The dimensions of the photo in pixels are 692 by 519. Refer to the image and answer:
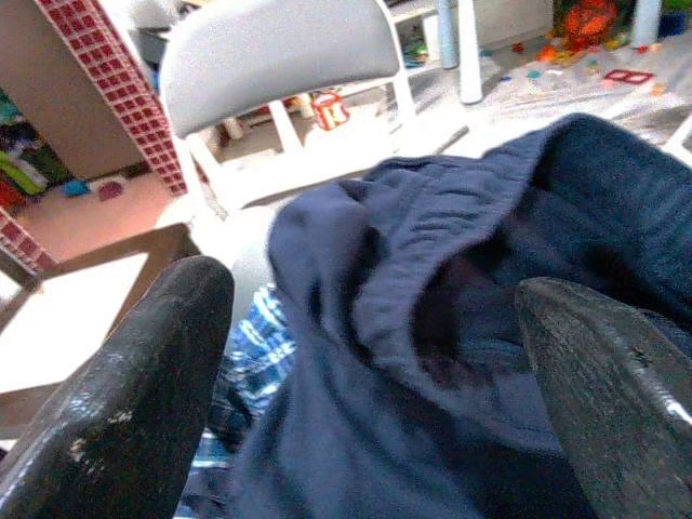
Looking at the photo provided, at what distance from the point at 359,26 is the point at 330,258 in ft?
2.061

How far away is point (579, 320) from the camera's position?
3.01 inches

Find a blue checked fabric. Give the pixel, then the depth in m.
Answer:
[254,362], 0.228 m

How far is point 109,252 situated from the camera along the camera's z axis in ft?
2.870

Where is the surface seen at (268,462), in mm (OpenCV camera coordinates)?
(-31, 77, 166)

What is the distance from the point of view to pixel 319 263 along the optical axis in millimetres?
150

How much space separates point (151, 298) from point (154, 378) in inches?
0.71

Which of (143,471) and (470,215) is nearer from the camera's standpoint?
(143,471)

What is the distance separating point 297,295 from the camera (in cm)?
16.1

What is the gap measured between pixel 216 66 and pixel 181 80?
2.75 inches

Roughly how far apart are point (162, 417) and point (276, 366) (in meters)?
0.155

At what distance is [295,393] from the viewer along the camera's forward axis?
17.0 cm

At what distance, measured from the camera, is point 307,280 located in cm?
15.7

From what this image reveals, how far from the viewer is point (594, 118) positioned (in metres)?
0.144

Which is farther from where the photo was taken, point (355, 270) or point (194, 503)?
point (194, 503)

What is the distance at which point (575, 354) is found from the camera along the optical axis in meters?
0.075

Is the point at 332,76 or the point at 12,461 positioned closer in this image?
the point at 12,461

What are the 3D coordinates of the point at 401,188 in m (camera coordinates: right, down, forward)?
(0.021, -0.029, 0.176)
